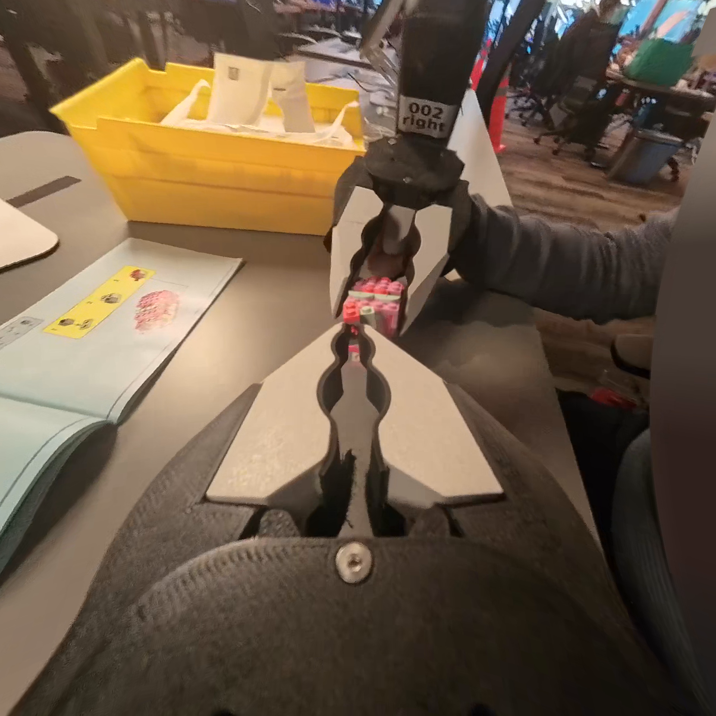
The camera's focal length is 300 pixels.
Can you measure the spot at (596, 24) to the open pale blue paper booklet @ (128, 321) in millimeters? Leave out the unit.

5046

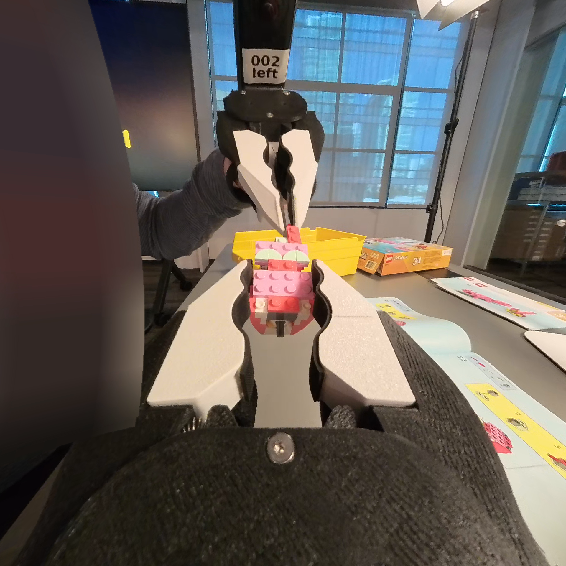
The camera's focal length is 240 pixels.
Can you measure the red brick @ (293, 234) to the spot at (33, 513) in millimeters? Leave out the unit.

250

